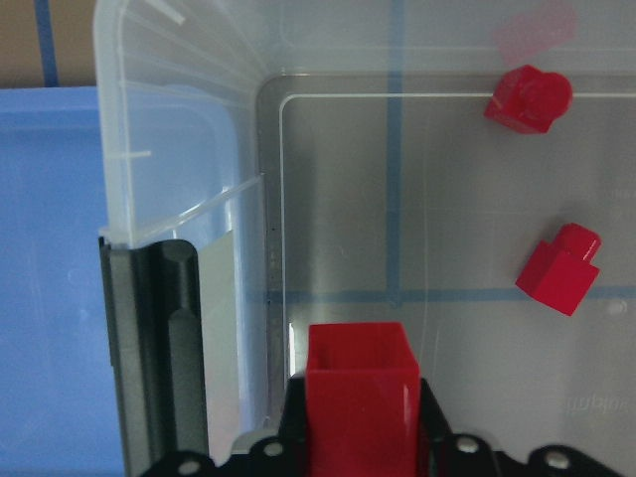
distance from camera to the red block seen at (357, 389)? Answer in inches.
5.0 in.

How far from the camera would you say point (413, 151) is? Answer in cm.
31.8 cm.

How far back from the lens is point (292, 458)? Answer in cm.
10.9 cm.

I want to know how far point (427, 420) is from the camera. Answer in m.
0.127 m.

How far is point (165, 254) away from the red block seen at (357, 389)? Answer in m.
0.089 m.

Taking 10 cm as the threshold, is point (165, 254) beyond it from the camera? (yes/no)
Yes.

